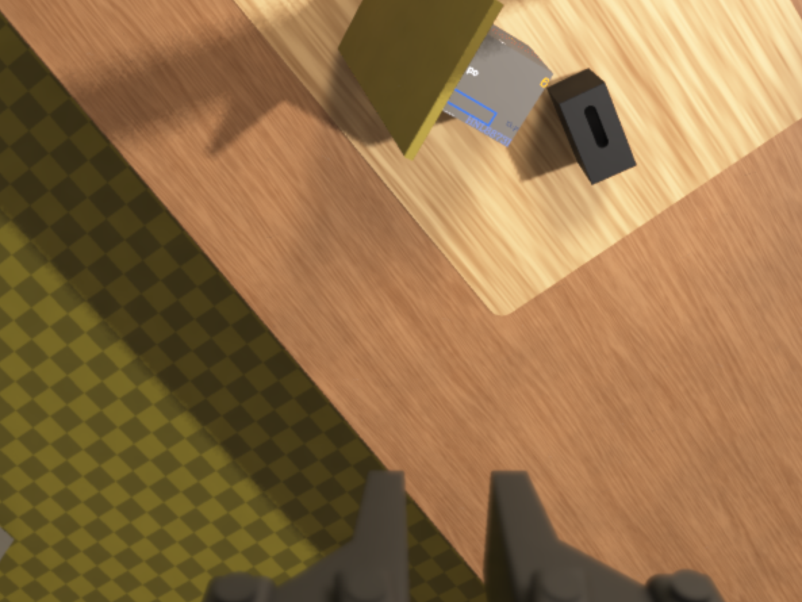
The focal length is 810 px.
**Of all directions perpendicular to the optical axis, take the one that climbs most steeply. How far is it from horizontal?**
approx. 25 degrees

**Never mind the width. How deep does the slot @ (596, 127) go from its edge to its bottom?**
approx. 13 millimetres

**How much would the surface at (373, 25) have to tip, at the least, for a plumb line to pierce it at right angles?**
approx. 72 degrees

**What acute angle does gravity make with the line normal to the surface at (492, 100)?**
approx. 0 degrees

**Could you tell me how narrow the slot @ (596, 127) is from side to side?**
approx. 9 millimetres

